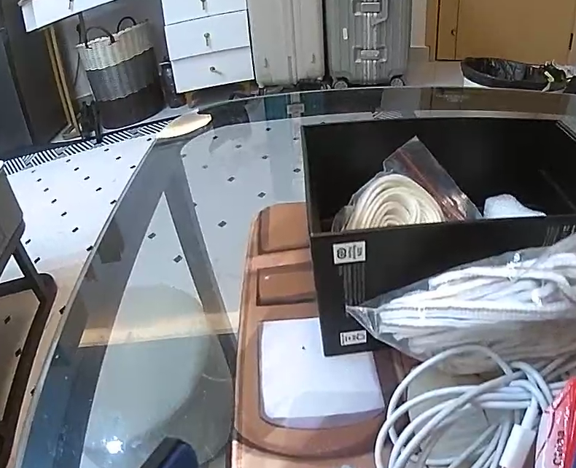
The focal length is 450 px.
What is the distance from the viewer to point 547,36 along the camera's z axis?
6.558ft

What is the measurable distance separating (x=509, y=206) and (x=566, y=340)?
145 mm

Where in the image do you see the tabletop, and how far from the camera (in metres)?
[149,235], 0.333 metres

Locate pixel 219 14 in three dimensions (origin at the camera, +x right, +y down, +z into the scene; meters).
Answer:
(-0.308, -0.876, 1.634)

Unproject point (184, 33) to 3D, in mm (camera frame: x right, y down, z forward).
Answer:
(-452, -820, 1670)

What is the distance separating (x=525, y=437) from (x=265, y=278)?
0.559 ft

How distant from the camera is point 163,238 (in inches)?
12.86

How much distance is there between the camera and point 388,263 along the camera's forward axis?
0.18 metres

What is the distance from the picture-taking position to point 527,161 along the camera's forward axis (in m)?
0.27

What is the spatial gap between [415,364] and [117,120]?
193.2 centimetres

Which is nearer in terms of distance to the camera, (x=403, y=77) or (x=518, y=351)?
(x=518, y=351)

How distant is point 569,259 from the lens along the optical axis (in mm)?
112

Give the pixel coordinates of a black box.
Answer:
(448,264)

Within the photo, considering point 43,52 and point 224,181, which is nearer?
point 224,181

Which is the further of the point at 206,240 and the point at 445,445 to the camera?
the point at 206,240

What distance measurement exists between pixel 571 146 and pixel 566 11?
7.887 ft

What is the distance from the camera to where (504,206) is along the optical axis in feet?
0.86

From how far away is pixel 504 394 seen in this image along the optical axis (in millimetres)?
136

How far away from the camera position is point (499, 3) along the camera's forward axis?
1.93 meters
